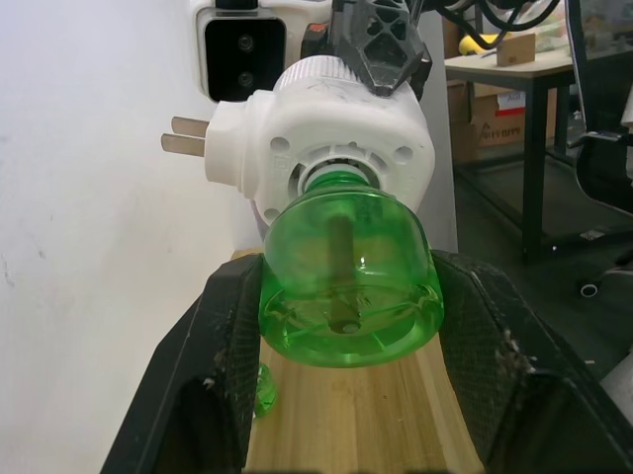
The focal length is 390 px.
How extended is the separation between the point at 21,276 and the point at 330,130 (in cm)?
23.7

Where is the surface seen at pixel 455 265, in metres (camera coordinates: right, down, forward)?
(0.030, 0.007, 0.084)

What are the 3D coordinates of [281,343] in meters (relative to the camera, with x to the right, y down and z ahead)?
(-0.008, 0.026, 0.093)

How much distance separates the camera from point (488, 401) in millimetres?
66

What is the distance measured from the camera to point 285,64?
18.3cm

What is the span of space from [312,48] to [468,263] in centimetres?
13.1

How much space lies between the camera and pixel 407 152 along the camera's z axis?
0.379ft

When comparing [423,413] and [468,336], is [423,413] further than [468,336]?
Yes

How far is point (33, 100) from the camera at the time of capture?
0.277 m

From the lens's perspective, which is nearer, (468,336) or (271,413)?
(468,336)

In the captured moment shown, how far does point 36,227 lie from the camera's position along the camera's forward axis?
10.22 inches

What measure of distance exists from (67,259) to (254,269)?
254mm

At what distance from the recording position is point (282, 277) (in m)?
0.088

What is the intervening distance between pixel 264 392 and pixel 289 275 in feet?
0.877

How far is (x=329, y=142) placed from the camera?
4.44 inches

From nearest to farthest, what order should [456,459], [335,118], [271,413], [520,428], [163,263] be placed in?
[520,428]
[335,118]
[456,459]
[271,413]
[163,263]

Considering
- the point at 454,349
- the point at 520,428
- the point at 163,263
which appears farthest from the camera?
the point at 163,263

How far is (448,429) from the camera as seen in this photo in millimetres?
269

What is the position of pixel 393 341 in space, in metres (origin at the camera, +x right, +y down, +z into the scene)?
(0.019, 0.026, 0.092)

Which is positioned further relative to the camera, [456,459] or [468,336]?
[456,459]

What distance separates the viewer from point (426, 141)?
0.367ft

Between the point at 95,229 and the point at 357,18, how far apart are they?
278 millimetres

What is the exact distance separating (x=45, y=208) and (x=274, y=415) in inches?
9.12
